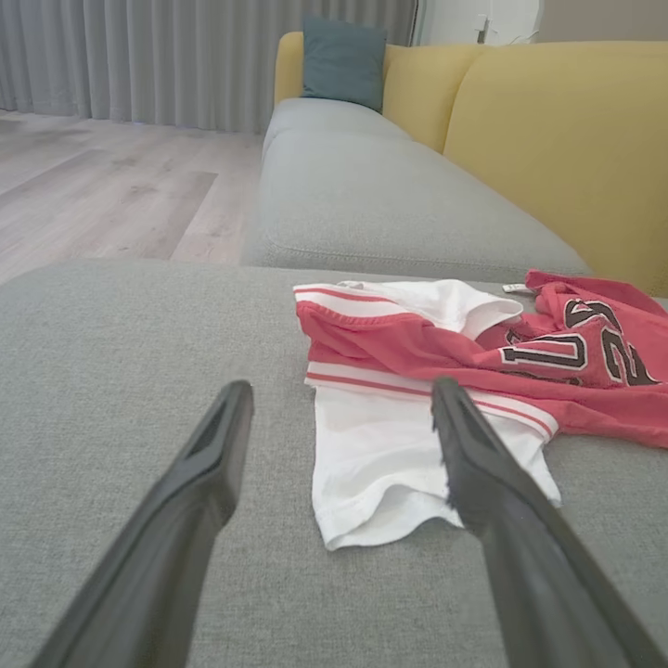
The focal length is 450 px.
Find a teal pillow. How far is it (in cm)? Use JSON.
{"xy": [341, 44], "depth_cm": 238.7}
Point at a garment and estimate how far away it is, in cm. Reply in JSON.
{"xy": [584, 367], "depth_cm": 29.1}
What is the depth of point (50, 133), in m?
2.70
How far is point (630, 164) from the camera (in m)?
0.71
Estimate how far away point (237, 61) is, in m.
3.16
